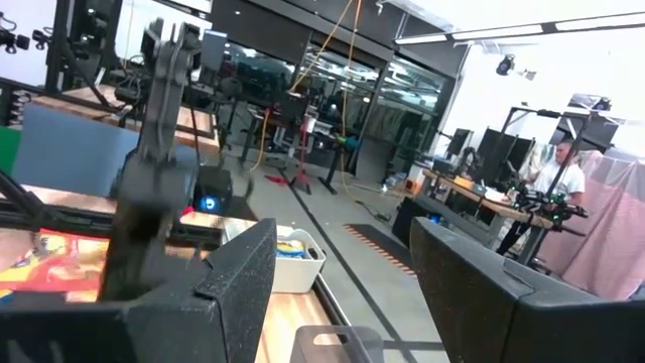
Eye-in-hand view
In the depth comparison of the spot at (400, 346) and the spot at (91, 177), the closer one is the spot at (91, 177).
Along the optical axis, the spot at (291, 41) is offset behind the spot at (117, 152) by 3.10 m.
The extra depth of the spot at (294, 160) over the spot at (415, 318) is 2.56 m.
